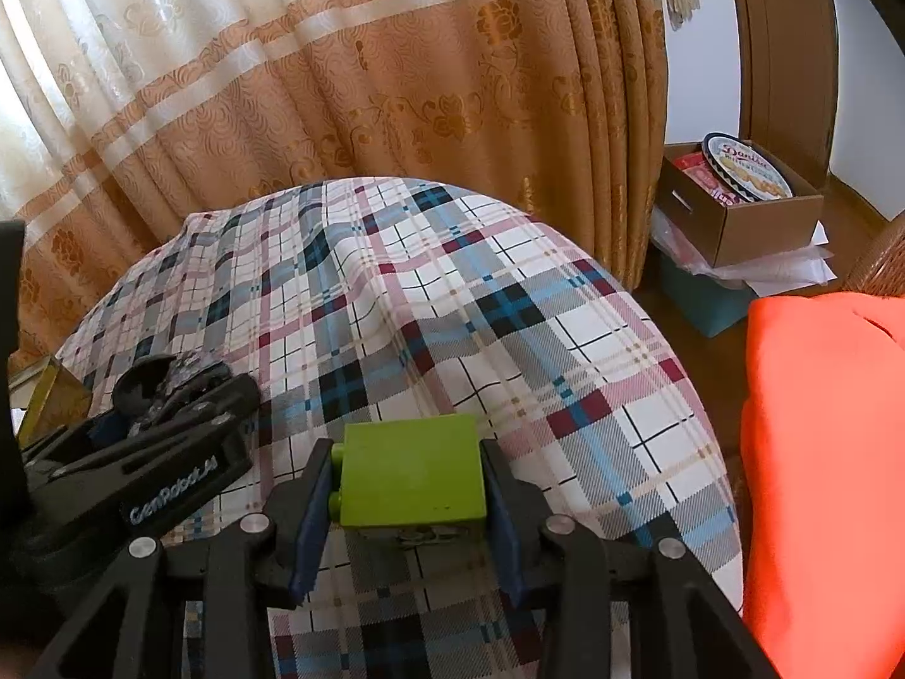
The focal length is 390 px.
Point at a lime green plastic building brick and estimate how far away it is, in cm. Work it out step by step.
Pixel: (404, 473)
Edge pixels: (339, 480), (481, 467)
Size in pixels = sqrt((481 - 339)^2 + (480 - 467)^2) = 143 px
Actual size ≈ 3.7 cm
Depth = focal length * actual size / size in pixels = 390 * 3.7 / 143 = 10.1 cm
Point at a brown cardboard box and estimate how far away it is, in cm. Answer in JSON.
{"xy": [713, 237], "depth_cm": 52.6}
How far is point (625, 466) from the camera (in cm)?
9.9
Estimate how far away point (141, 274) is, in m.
0.33
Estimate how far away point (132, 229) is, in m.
0.48
